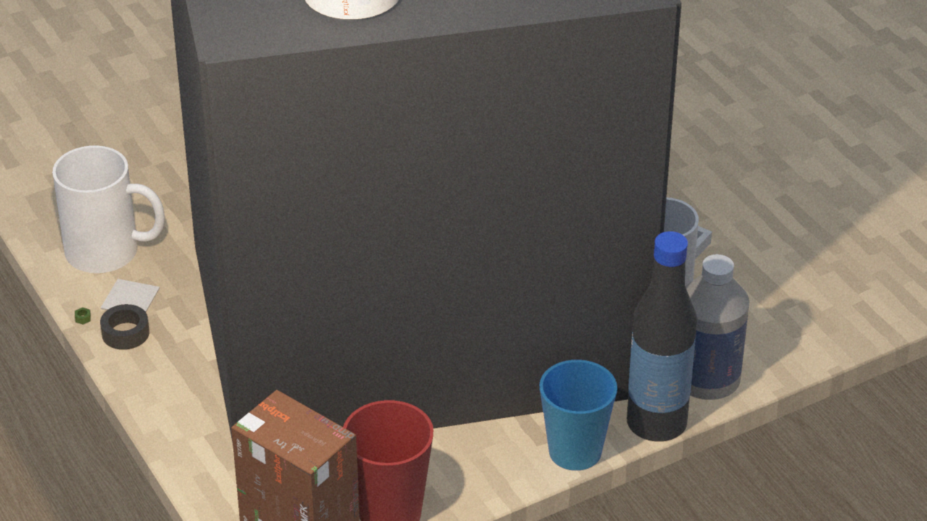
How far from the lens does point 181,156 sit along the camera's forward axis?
257.1 centimetres

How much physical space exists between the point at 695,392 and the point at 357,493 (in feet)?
1.280

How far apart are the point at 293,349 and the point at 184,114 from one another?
0.296 m

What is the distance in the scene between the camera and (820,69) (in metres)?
2.699

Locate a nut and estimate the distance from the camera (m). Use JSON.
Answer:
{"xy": [82, 318], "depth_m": 2.354}

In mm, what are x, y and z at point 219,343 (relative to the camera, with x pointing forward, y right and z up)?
(2219, -237, -80)

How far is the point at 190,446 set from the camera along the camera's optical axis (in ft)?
7.308

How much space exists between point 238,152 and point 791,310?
0.686 m

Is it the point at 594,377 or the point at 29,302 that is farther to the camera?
the point at 29,302

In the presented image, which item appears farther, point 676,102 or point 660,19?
point 676,102

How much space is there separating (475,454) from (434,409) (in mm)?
59

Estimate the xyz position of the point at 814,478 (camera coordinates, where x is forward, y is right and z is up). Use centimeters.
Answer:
(339.9, 52.1, -32.4)

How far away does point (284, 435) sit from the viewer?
6.654 ft

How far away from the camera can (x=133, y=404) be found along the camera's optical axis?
227.1 centimetres

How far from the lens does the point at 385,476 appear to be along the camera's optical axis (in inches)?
81.51

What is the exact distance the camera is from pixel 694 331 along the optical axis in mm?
2160

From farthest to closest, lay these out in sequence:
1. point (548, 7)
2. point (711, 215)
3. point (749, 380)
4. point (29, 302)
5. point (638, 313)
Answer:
point (29, 302) > point (711, 215) > point (749, 380) > point (638, 313) > point (548, 7)

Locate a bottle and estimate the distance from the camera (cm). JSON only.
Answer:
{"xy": [718, 329], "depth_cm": 221.5}

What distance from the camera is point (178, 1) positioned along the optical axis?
210.0 centimetres
